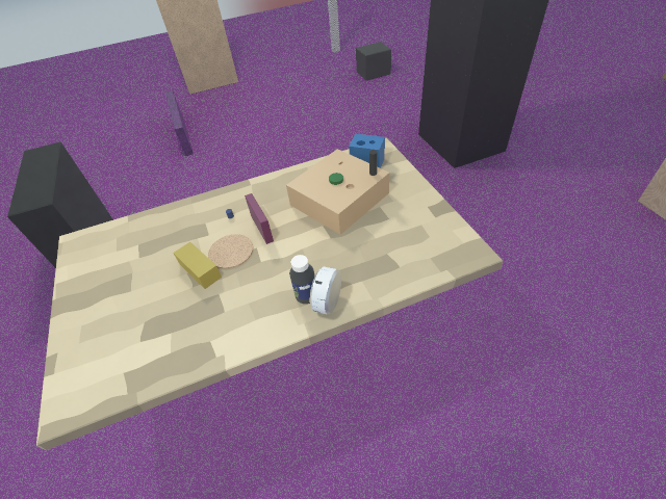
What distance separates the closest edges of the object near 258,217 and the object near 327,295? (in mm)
About 178 mm.
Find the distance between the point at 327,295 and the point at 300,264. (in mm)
About 74 mm.
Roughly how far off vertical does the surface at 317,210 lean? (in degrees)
About 0°.
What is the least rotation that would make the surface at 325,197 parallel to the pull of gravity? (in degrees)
About 90°.
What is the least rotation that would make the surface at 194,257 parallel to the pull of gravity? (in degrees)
About 90°.
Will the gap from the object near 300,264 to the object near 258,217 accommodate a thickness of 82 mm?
Yes.
